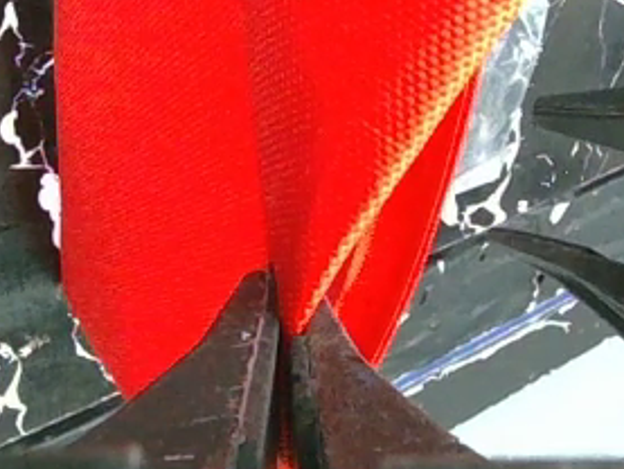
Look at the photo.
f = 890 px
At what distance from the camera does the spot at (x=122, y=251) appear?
Maybe 0.189 m.
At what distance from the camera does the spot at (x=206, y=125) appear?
Maybe 0.148 m.
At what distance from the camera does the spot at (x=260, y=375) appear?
Maybe 0.100 m.
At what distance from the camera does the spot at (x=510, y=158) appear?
Maybe 0.378 m.
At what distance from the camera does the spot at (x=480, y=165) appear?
Maybe 0.368 m.
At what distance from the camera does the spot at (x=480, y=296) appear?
Maybe 0.424 m.
